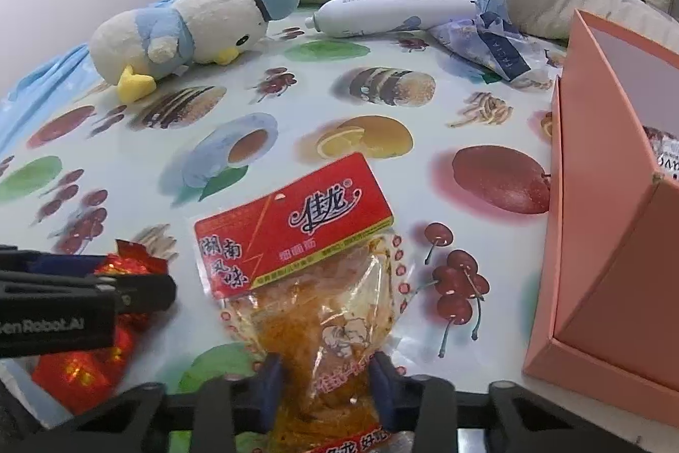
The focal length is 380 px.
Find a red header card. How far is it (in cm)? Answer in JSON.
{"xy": [307, 243], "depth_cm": 17.2}
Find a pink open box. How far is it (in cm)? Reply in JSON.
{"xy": [623, 243], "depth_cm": 9.1}
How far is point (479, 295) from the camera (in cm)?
19.3
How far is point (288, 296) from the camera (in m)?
0.164
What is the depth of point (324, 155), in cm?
27.8
